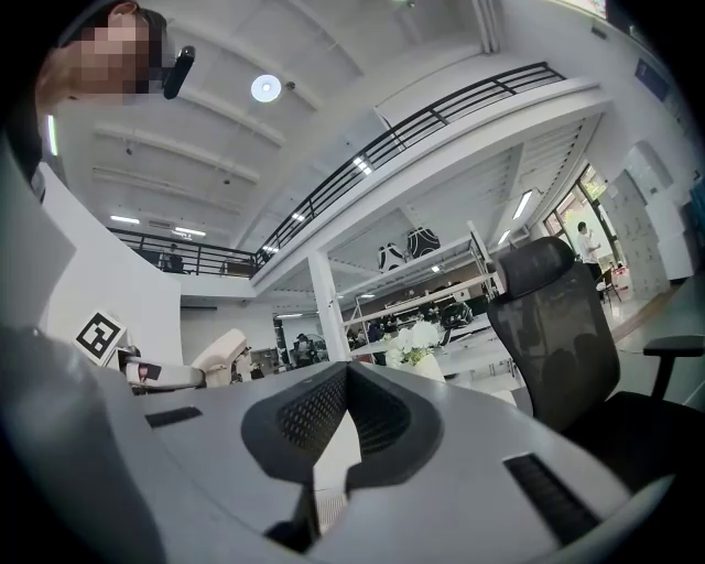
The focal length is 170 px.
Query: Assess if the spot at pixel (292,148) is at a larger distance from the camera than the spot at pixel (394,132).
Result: yes
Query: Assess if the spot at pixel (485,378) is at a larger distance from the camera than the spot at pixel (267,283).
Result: no
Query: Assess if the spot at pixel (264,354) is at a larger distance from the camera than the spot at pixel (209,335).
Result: yes
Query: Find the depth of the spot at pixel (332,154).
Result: I'd estimate 439 centimetres.
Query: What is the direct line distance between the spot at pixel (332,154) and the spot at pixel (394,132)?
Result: Just about 302 centimetres.
